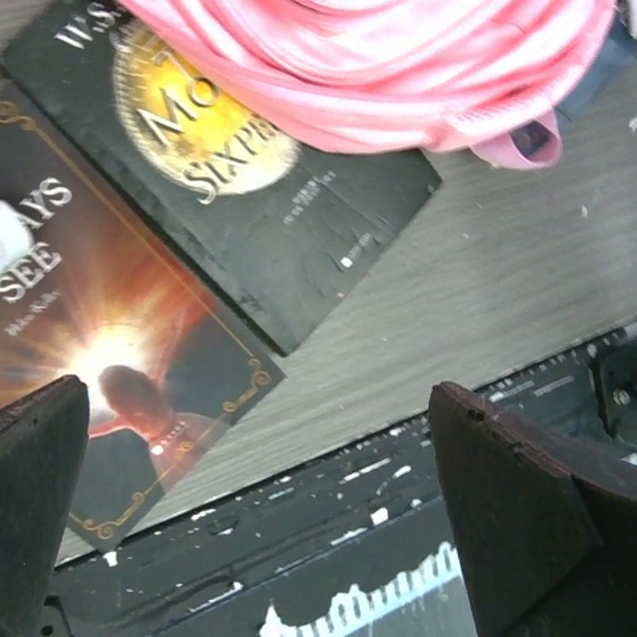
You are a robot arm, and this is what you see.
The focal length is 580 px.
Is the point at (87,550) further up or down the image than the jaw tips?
down
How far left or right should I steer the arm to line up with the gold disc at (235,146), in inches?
left: 0.6 in
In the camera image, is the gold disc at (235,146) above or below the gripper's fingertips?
above
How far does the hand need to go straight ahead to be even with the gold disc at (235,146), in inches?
around 7.6 in
